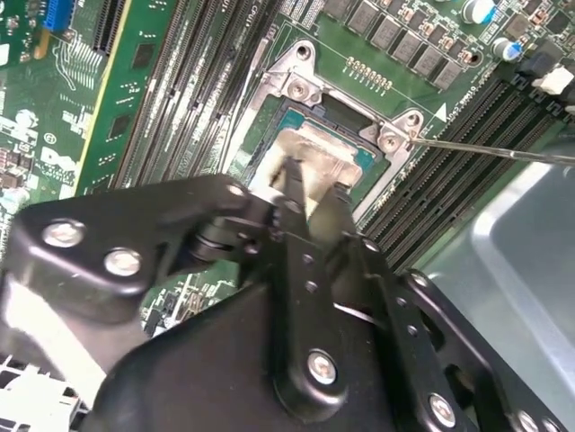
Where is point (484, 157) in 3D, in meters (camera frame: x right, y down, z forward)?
(0.092, -0.026, 0.163)

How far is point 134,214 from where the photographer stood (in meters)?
0.078

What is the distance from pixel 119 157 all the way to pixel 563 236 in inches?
7.53

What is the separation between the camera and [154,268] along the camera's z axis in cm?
7.0

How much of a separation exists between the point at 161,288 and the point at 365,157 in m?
0.142

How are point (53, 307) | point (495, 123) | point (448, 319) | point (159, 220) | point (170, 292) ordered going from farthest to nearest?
point (170, 292)
point (495, 123)
point (448, 319)
point (159, 220)
point (53, 307)

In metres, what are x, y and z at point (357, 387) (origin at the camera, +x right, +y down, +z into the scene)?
(0.014, 0.034, 0.070)

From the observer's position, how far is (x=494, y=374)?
89 mm

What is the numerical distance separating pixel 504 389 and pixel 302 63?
0.125 metres

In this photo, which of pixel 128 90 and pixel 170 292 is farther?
pixel 170 292

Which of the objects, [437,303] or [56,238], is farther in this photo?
[437,303]

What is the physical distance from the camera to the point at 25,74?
145mm

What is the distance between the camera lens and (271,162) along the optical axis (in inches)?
6.27

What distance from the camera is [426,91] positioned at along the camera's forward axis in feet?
0.488

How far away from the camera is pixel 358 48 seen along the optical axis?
0.458 feet

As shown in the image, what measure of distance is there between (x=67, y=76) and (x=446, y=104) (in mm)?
160

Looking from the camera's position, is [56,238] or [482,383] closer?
[56,238]

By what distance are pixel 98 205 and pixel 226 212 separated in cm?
3.4

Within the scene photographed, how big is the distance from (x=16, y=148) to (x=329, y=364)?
0.176 m

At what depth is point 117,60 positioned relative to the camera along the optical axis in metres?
0.113

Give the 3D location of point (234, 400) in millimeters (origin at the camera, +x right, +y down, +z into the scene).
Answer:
(-8, 30, 56)

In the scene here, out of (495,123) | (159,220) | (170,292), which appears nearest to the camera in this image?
(159,220)

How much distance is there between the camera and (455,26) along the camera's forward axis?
13.5cm
